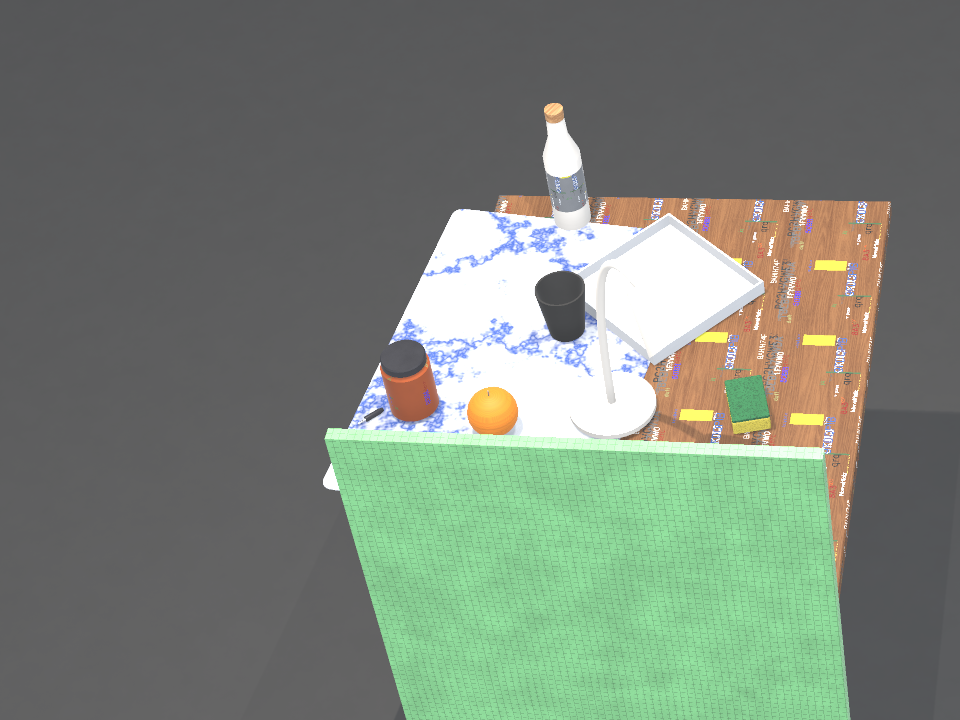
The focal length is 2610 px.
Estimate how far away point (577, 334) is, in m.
4.035
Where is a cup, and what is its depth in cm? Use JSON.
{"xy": [562, 304], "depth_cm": 397.2}
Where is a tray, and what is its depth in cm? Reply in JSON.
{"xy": [676, 269], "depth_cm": 411.3}
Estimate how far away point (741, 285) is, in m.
4.064
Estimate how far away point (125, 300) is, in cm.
525.9
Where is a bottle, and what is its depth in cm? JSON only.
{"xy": [564, 173], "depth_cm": 413.6}
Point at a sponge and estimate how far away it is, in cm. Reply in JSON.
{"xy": [747, 404], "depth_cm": 384.7}
